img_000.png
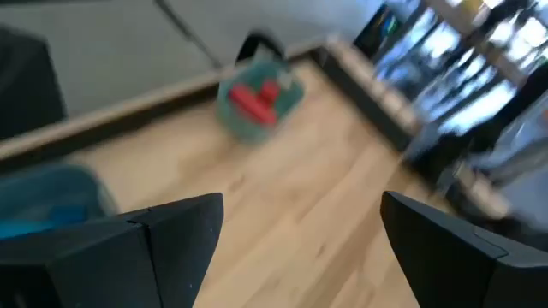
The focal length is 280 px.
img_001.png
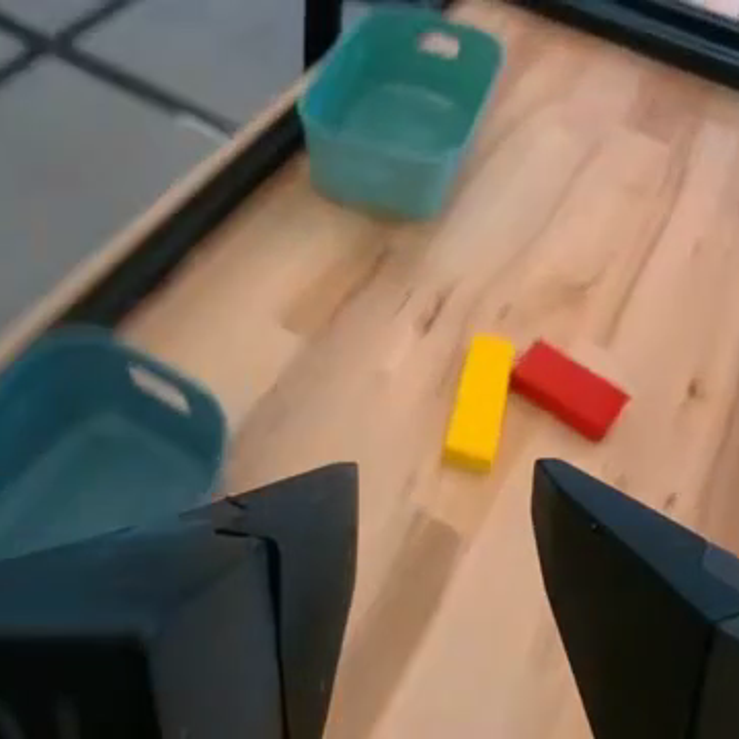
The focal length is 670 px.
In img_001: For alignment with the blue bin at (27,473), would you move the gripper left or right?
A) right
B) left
B)
